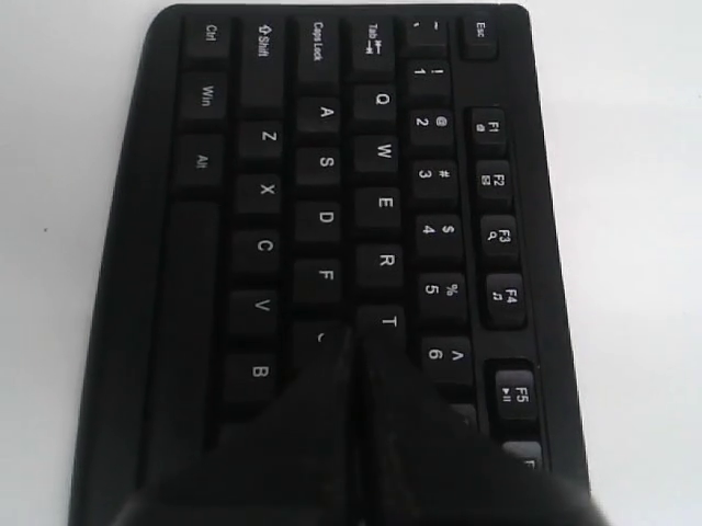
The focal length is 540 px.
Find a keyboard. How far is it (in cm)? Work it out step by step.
Pixel: (332, 164)
Edges: (102, 268), (554, 231)
Size in pixels = sqrt((554 - 102)**2 + (268 - 231)**2) = 454 px
Actual size ~ 14.4 cm
Depth = focal length * actual size / size in pixels = 540 * 14.4 / 454 = 17.1 cm
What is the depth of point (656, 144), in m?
0.20
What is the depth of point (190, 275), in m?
0.17
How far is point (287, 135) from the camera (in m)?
0.18
